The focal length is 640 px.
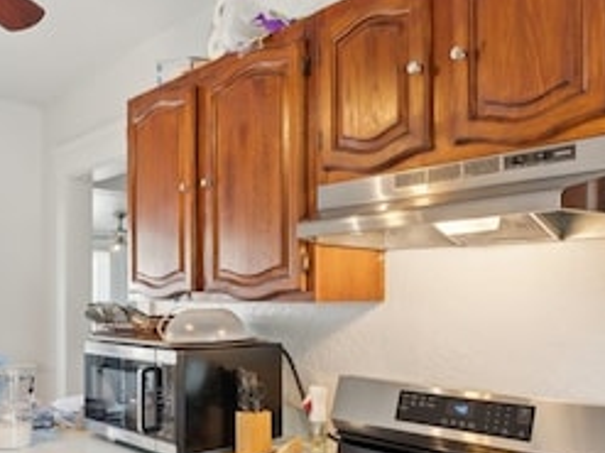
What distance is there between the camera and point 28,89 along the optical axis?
12.0 feet

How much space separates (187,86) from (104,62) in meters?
1.35

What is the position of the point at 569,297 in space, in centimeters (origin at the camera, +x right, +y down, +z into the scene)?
(63, 18, 155)

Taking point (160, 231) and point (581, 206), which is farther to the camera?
point (160, 231)

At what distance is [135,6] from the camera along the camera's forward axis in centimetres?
274

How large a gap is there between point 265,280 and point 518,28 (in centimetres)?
89

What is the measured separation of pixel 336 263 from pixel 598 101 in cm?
80

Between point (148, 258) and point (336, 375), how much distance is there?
807 millimetres

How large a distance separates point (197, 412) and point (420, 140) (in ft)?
3.30

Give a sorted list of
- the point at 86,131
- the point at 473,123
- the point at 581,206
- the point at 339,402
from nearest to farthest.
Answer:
the point at 581,206
the point at 473,123
the point at 339,402
the point at 86,131

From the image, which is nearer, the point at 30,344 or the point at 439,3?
the point at 439,3

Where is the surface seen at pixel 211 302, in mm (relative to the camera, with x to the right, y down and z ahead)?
(-373, 319, 2562)

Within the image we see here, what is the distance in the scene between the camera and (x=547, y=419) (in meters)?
1.38

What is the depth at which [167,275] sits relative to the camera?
2.20 m

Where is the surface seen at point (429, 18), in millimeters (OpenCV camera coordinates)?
(278, -449, 1538)

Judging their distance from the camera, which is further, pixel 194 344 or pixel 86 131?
pixel 86 131

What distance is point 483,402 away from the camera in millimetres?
1500

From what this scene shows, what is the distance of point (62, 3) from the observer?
269cm

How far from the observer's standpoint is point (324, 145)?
172 cm

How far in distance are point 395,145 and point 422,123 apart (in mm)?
81

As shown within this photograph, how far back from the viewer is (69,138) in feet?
11.9

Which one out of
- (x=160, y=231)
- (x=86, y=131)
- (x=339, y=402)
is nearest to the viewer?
(x=339, y=402)

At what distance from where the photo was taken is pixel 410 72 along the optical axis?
60.7 inches
